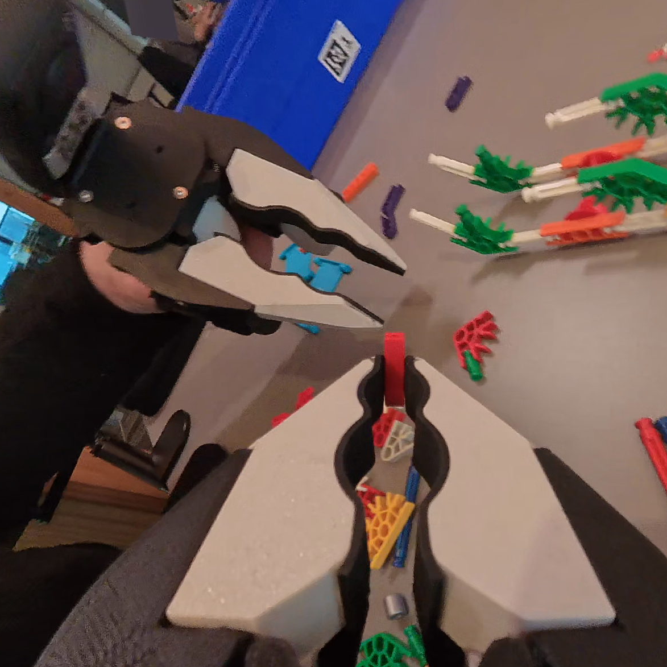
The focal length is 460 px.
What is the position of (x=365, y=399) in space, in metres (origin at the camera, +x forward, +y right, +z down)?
(0.112, 0.009, 0.017)

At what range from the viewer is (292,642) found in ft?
0.204

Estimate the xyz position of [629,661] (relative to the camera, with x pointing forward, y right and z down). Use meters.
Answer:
(0.048, 0.038, 0.042)

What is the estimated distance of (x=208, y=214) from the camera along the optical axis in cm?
26.6

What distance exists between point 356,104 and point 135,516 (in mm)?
603

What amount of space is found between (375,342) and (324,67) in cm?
31.9

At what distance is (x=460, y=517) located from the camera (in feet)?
0.238

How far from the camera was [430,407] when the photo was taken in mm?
104

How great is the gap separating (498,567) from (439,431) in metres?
0.035

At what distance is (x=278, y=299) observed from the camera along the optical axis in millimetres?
239

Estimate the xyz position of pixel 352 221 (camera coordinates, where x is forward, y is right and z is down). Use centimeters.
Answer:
(24.7, 1.2, -5.5)

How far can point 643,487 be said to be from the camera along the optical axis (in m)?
0.146

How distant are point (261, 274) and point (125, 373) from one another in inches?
7.12

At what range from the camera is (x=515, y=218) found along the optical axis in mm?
258

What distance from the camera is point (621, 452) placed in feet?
0.515

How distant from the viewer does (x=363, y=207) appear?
0.399m
